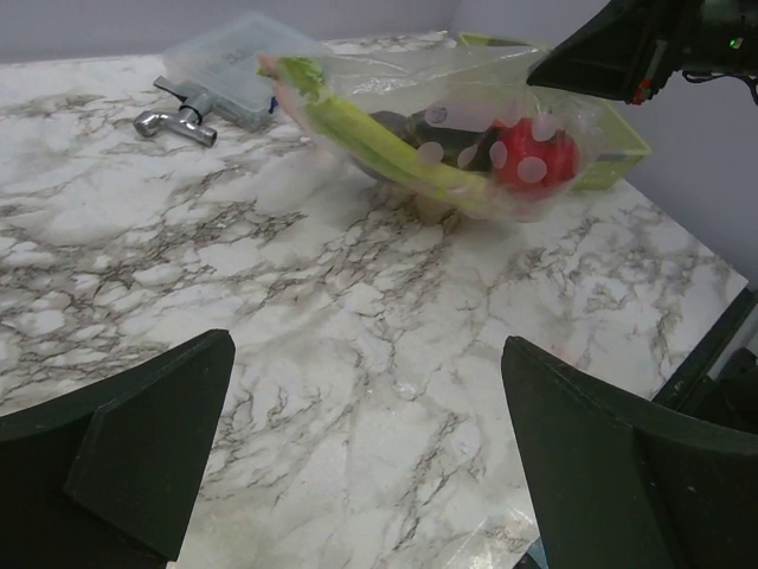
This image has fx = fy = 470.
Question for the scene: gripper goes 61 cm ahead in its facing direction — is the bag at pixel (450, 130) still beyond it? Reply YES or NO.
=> NO
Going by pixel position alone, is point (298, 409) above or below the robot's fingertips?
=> below
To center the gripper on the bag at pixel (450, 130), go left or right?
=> right
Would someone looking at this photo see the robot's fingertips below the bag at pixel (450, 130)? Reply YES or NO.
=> YES
